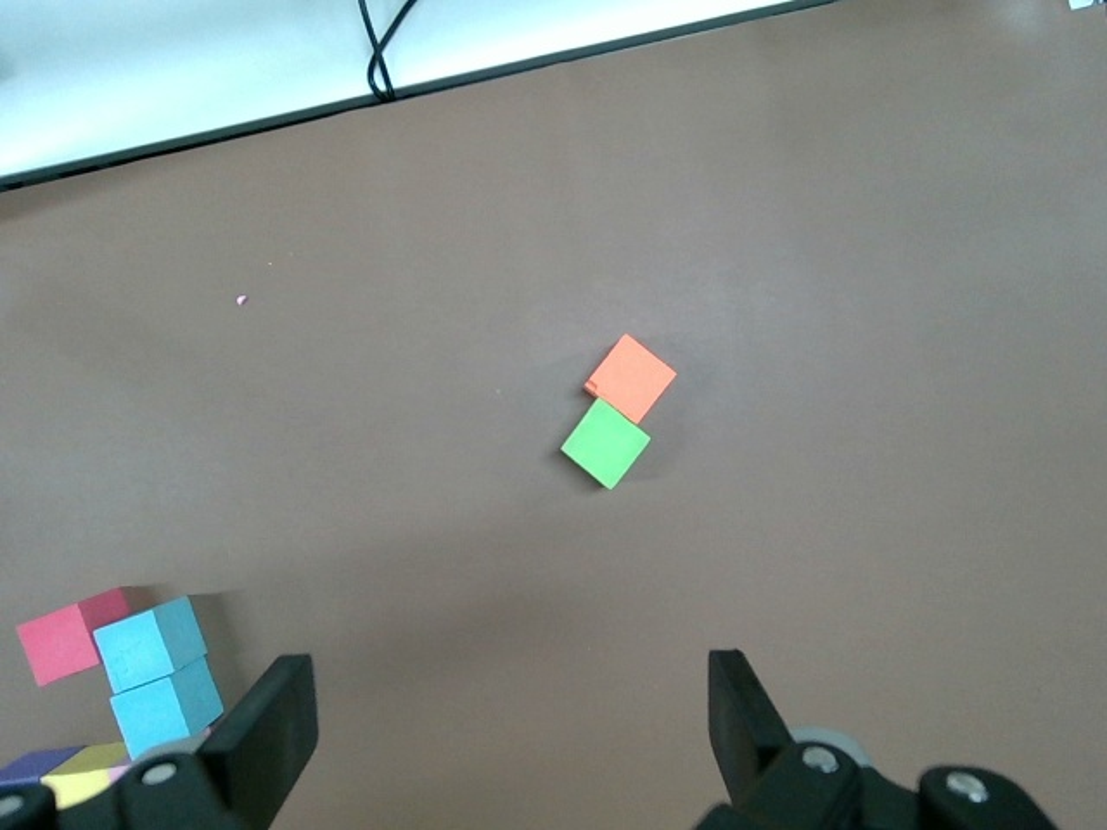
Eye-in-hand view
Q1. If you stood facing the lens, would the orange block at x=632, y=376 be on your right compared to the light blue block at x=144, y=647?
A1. no

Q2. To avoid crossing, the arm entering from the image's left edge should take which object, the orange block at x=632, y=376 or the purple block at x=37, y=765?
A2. the purple block

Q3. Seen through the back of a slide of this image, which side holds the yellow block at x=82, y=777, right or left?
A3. right

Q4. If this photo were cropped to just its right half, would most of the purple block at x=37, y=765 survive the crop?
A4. no

